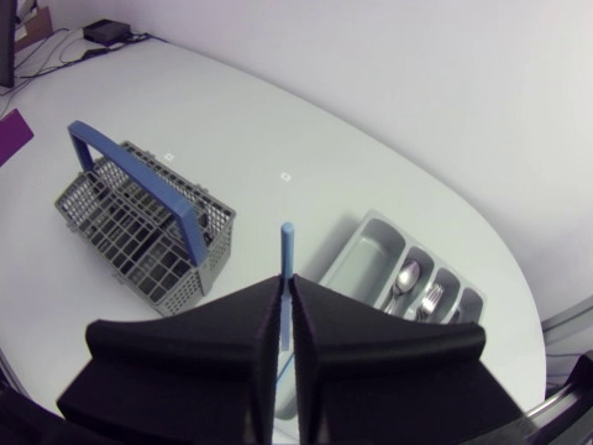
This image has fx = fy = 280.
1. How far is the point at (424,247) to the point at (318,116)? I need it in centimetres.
41.2
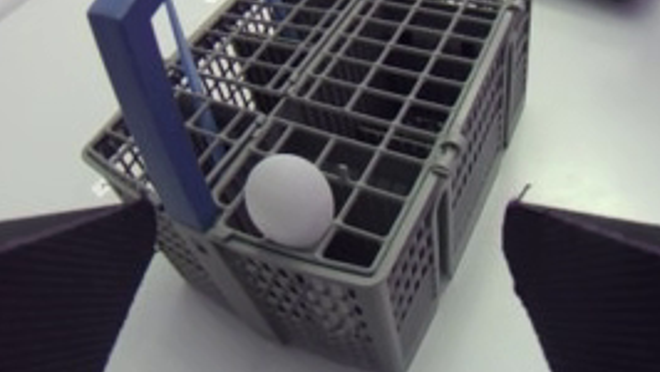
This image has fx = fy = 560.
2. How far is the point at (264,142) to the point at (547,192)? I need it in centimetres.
18.4
